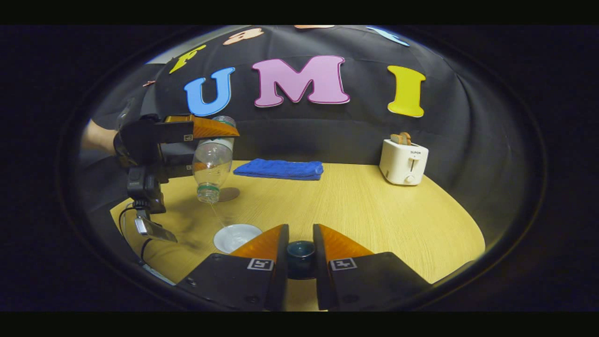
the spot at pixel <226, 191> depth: 0.46 m
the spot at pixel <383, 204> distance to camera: 0.36 m
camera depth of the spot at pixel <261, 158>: 0.71 m
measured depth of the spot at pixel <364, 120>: 0.52 m
